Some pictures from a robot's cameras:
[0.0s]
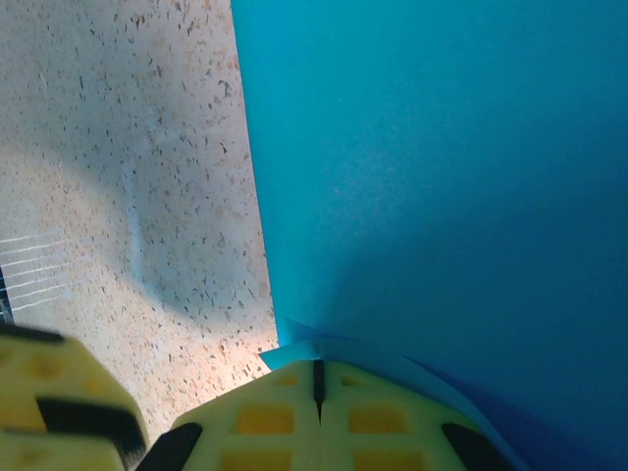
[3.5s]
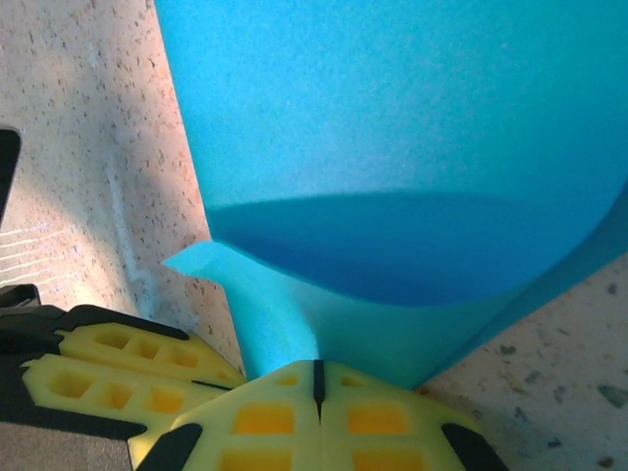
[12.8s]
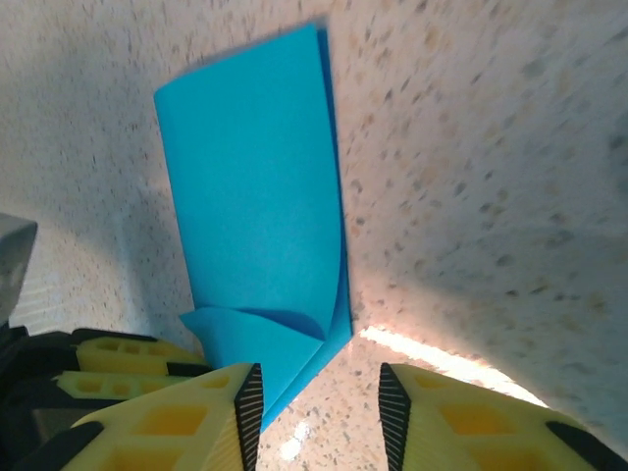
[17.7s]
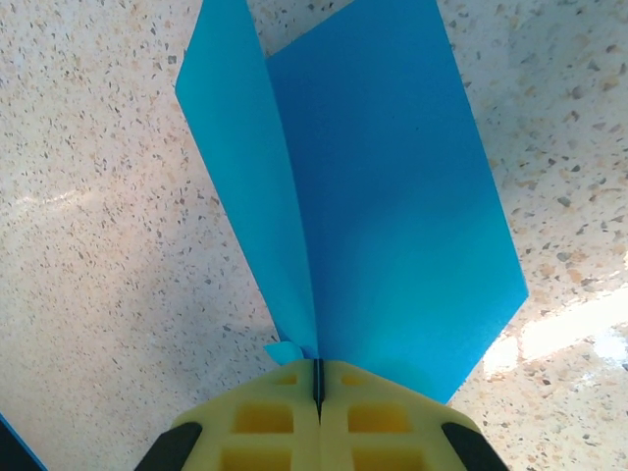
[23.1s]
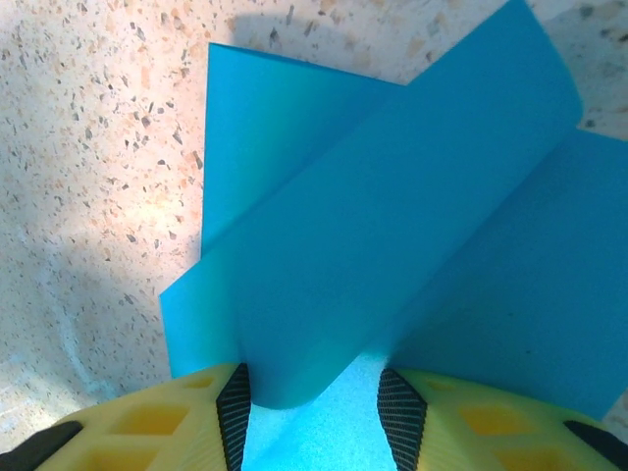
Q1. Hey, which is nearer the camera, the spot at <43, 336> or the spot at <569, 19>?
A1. The spot at <569, 19>, by the look of it.

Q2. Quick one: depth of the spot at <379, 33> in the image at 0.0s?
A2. The camera is 65 millimetres from the spot at <379, 33> in the image at 0.0s.

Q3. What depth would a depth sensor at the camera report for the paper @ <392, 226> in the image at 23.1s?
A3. The paper @ <392, 226> in the image at 23.1s sits about 72 millimetres away.

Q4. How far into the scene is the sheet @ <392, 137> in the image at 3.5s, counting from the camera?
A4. Estimated at 65 millimetres.

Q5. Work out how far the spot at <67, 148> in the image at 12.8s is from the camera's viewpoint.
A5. About 278 millimetres.

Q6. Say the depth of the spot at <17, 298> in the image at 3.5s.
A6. The camera is 145 millimetres from the spot at <17, 298> in the image at 3.5s.

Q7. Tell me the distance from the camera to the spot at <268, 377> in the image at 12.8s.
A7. Estimated at 155 millimetres.

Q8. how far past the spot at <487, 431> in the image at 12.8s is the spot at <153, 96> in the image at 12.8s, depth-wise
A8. Looks like 119 millimetres.

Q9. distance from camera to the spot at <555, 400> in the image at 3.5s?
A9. Roughly 60 millimetres from the viewpoint.

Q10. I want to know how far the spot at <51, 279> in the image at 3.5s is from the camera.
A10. Somewhere near 276 millimetres.

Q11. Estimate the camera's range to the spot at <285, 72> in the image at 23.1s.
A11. It's about 76 millimetres away.

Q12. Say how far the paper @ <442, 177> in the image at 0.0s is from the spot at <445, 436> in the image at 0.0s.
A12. Just about 40 millimetres.

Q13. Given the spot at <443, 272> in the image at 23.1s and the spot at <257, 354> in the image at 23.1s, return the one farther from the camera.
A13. The spot at <257, 354> in the image at 23.1s is deeper.

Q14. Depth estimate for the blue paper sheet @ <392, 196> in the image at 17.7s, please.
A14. 122 millimetres from the camera.

